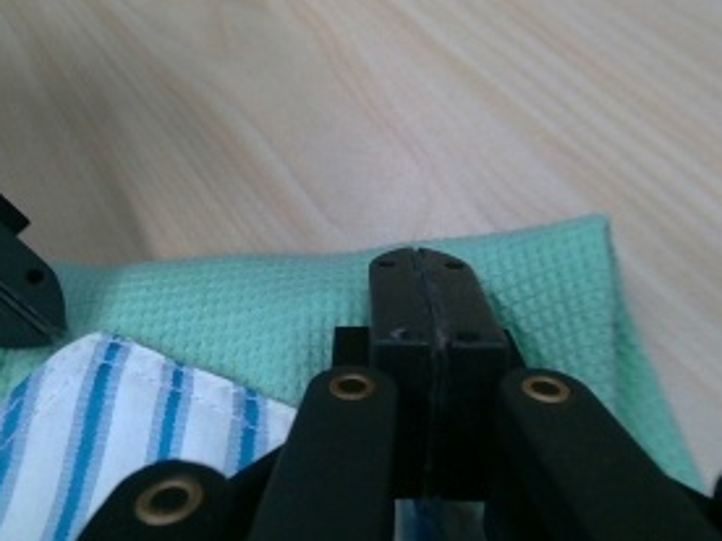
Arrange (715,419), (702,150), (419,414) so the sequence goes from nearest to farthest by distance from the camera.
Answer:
(419,414) → (715,419) → (702,150)

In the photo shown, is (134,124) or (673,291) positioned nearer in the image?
(673,291)

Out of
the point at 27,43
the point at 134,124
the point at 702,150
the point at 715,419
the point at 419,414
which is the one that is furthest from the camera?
the point at 27,43

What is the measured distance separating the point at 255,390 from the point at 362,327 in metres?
0.021

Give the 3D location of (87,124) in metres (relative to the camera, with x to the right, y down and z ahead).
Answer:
(-0.079, -0.042, 0.161)

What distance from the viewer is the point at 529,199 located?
137mm

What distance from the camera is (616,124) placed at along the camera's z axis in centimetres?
14.5

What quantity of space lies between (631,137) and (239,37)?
0.116m

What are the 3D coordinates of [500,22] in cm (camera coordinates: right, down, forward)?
(4.1, -7.3, 16.5)

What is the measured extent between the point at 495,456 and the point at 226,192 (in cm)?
9.9

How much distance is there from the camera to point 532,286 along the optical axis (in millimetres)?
105

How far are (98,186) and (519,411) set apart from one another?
12.9 cm

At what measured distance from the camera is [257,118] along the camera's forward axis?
0.512 feet

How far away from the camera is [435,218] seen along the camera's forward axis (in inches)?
5.38

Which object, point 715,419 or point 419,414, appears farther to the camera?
point 715,419

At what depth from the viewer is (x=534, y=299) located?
10.0cm

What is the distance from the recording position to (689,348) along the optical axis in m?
0.118

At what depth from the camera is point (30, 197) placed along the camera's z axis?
151 mm

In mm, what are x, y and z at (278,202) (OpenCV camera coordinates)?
(-21, -17, 143)

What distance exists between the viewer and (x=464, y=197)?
0.456 ft

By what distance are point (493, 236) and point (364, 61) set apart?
7.0 cm

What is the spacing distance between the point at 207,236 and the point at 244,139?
1.21 inches

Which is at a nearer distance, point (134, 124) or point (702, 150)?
point (702, 150)
